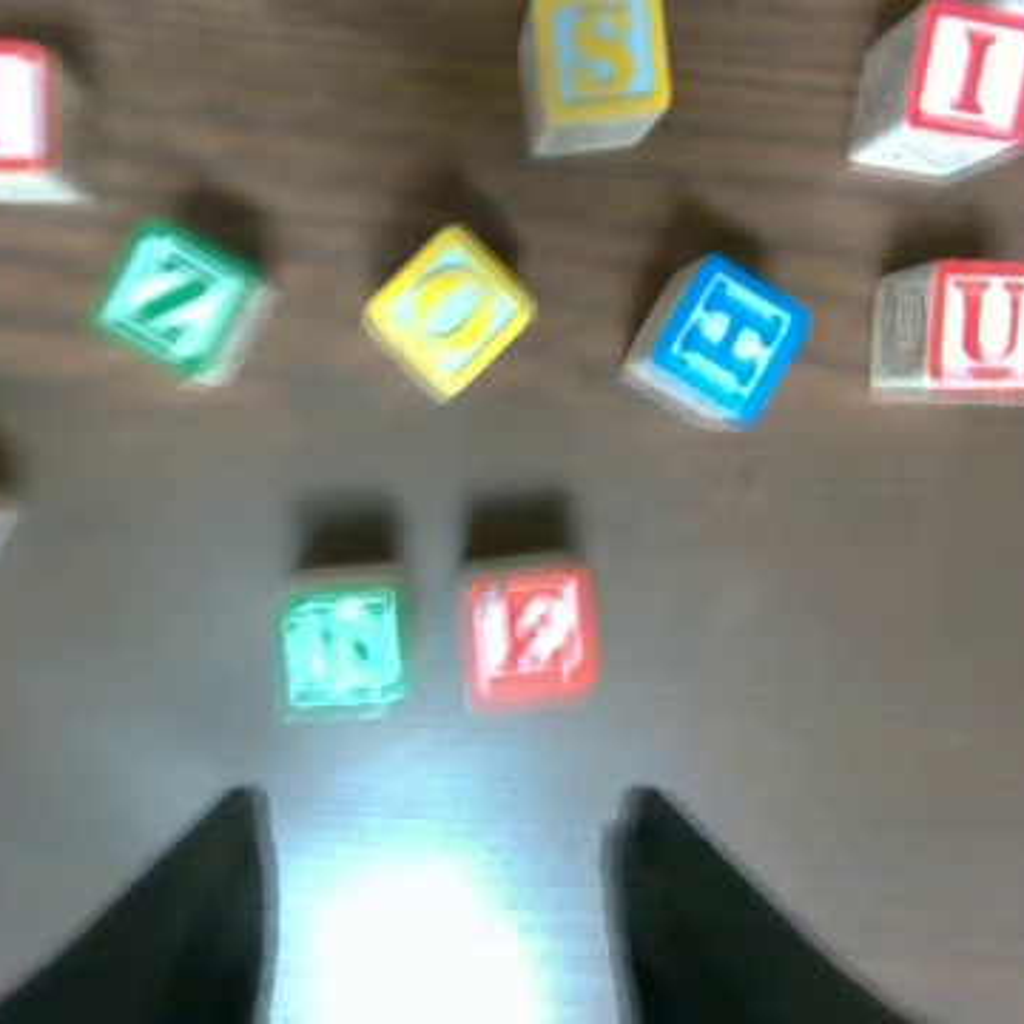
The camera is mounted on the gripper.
Sweeping your eyes across the image from right to left, which do you reach first, the yellow block @ (448, 311) or the green-faced cube @ (183, 308)? Answer: the yellow block
Were the yellow block @ (448, 311) and the green-faced cube @ (183, 308) swapped, would the camera then see the green-faced cube @ (183, 308) to the right or left of the yellow block @ (448, 311)? Answer: right
